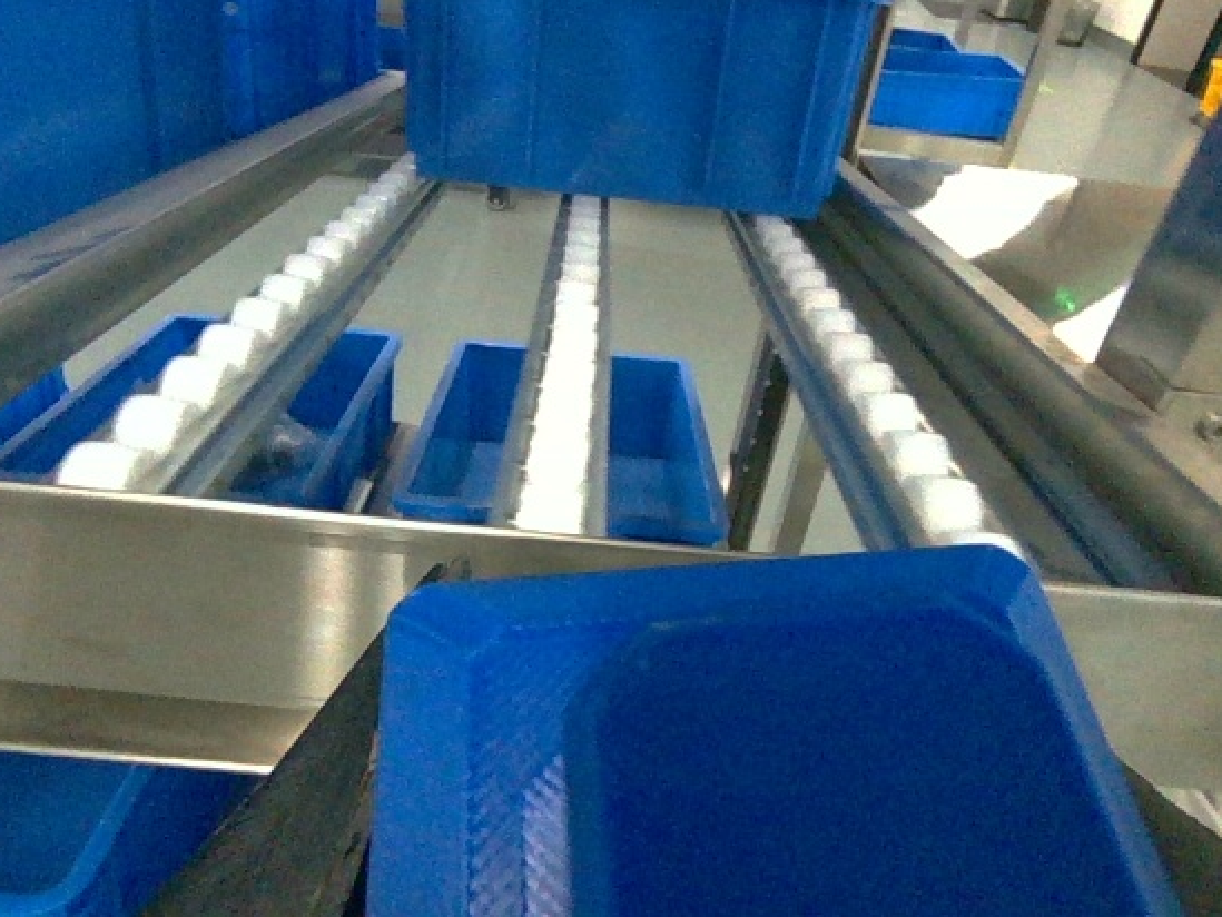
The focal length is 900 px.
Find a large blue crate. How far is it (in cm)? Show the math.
Pixel: (635, 25)
Opposite edges: (408, 32), (866, 32)
Size in the image = 866 - 408 = 458 px
Real size ≈ 31.9 cm
Distance from the camera = focal length * real size / size in the image = 900 * 31.9 / 458 = 62.7 cm
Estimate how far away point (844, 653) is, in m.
0.062
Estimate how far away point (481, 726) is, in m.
0.063
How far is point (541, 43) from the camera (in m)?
0.632
